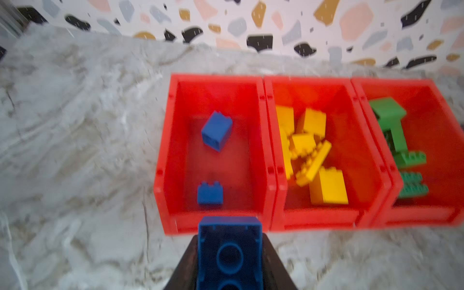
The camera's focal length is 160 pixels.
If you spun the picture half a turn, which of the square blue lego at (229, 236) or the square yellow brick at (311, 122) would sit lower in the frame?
the square yellow brick
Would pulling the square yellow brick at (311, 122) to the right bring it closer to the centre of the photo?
no
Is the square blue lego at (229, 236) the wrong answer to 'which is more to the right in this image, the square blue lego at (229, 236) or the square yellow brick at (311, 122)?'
yes
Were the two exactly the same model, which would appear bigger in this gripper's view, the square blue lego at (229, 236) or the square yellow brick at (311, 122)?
the square blue lego
